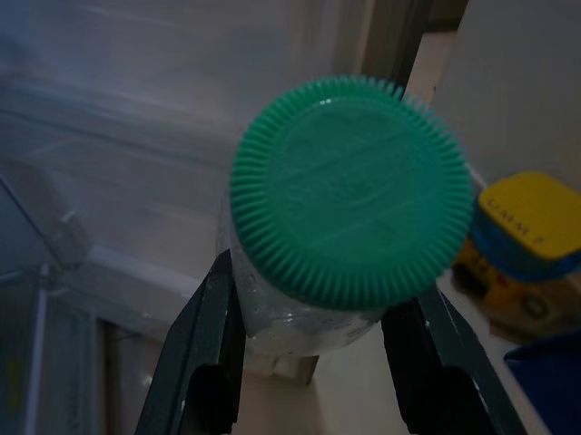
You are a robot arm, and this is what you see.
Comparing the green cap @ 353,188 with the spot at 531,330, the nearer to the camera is the green cap @ 353,188.
